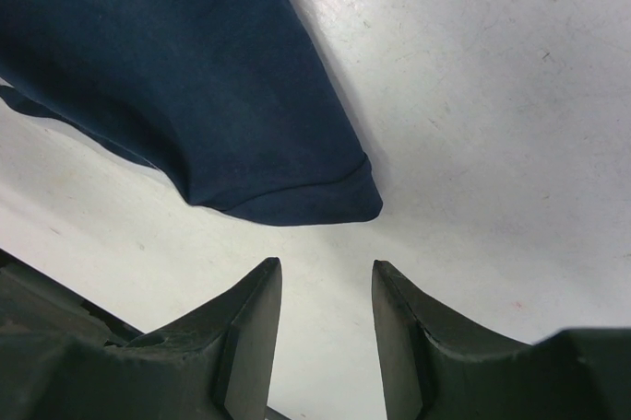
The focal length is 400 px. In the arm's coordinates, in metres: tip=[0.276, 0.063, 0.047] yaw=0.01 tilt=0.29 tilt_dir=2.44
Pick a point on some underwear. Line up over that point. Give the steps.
Underwear: at (184, 92)
Going straight down, the gripper lands at: (342, 215)
Offset right in the image ~ -0.063 m
Offset up in the image ~ 0.050 m
Image right, in the arm's axes = (cos(yaw), sin(yaw)) = (cos(0.01), sin(0.01)) = (1.000, 0.010)
Image up, in the arm's axes = (-sin(yaw), cos(yaw)) = (-0.010, 1.000)
Move = offset right * image right + offset up * image up = -0.063 * (1.000, 0.010) + 0.050 * (-0.010, 1.000) = (-0.064, 0.049) m
Goal = tip + move = (0.276, 0.063) + (-0.064, 0.049) = (0.212, 0.112) m
Length of the move = sqrt((-0.064)**2 + 0.049**2) = 0.081 m
Lined up before the move (within 0.02 m)? 0.081 >= 0.02, so no
